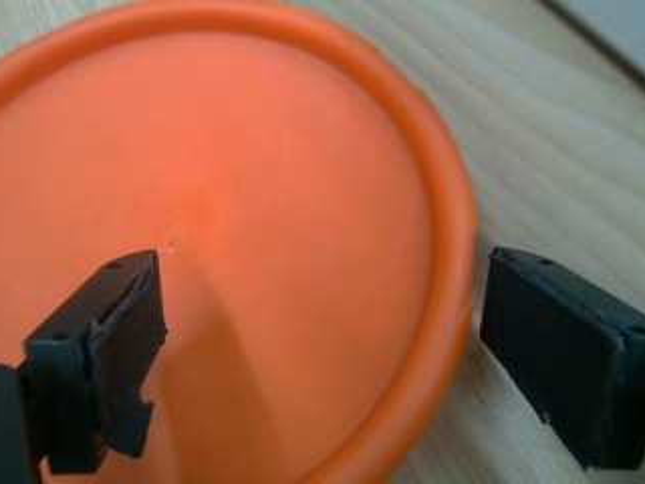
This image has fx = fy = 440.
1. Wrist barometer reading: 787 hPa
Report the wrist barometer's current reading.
787 hPa
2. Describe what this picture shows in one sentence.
A gripper's two dark fingers are open around the raised rim of a round orange plate-like object resting on a light wood-grain surface.
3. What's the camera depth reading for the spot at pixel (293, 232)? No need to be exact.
103 mm
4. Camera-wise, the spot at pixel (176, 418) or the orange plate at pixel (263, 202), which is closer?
the spot at pixel (176, 418)
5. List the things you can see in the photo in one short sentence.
There is a round orange plate-like object and two black gripper fingers on a pale wood-grain surface.
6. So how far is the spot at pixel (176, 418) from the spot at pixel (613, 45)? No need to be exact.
159 mm
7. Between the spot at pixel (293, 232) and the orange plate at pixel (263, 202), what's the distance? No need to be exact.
12 mm
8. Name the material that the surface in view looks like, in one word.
Wood
